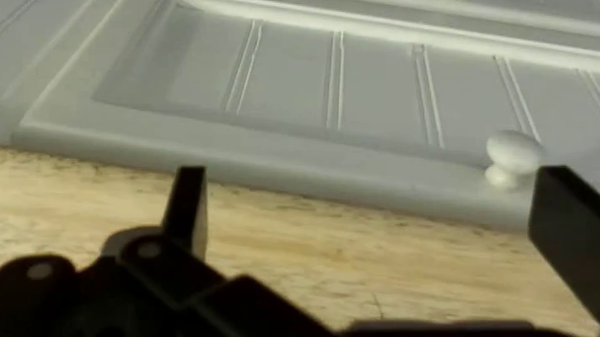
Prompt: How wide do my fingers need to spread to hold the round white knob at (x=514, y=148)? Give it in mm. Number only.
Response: 22

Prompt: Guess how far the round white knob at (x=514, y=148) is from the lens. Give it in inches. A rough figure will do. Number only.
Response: 11

